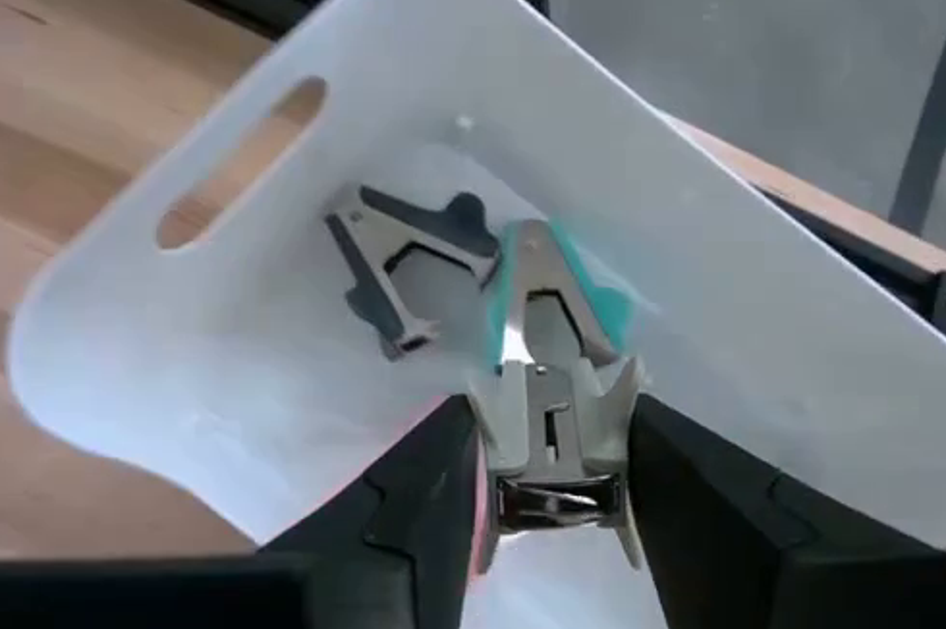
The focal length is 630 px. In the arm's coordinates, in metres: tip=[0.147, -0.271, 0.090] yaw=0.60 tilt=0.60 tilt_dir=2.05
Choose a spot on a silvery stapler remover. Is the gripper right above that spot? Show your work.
Silvery stapler remover: pixel (541, 411)
Going straight down, the gripper lands at: (558, 415)
Gap right in the picture ≈ -0.004 m
Gap up in the picture ≈ 0.001 m
Picture right, in the arm's axes = (cos(yaw), sin(yaw)) = (cos(0.60), sin(0.60)) = (0.825, 0.565)
Picture up, in the arm's axes = (-sin(yaw), cos(yaw)) = (-0.565, 0.825)
Move = gap right × picture right + gap up × picture up = -0.004 × (0.825, 0.565) + 0.001 × (-0.565, 0.825) = (-0.004, -0.001) m
New position = tip + move = (0.147, -0.271) + (-0.004, -0.001) = (0.143, -0.272) m
Distance to move = √((-0.004)² + (-0.001)²) = 0.004 m
Lined up (within 0.02 m)? 0.004 < 0.02, so yes
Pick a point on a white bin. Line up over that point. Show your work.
White bin: pixel (777, 330)
Going straight down, the gripper lands at: (558, 415)
Gap right in the picture ≈ 0.075 m
Gap up in the picture ≈ 0.030 m
Picture right, in the arm's axes = (cos(yaw), sin(yaw)) = (cos(0.60), sin(0.60)) = (0.825, 0.565)
Picture up, in the arm's axes = (-sin(yaw), cos(yaw)) = (-0.565, 0.825)
Move = gap right × picture right + gap up × picture up = 0.075 × (0.825, 0.565) + 0.030 × (-0.565, 0.825) = (0.045, 0.067) m
New position = tip + move = (0.147, -0.271) + (0.045, 0.067) = (0.192, -0.204) m
Distance to move = √(0.045² + 0.067²) = 0.081 m
Lined up already (within 0.02 m)? 0.081 ≥ 0.02, so no
